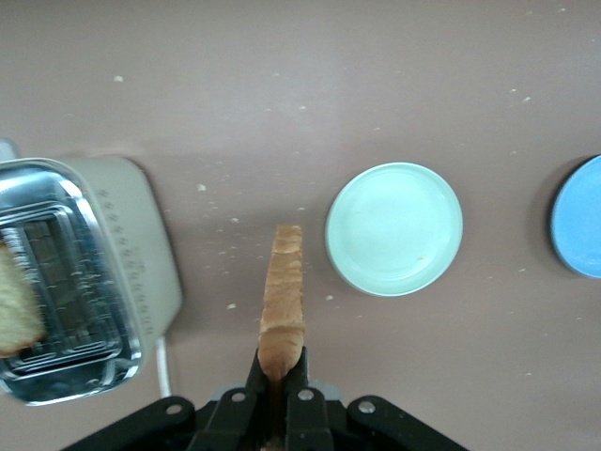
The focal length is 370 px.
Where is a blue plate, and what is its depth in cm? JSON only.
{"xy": [577, 209], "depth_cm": 55.3}
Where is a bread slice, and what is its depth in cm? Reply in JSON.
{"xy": [283, 323], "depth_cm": 14.0}
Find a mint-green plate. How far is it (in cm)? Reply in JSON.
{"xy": [395, 221], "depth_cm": 54.0}
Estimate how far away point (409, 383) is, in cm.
60.7
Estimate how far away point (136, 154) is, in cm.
50.3
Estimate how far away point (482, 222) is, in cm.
55.5
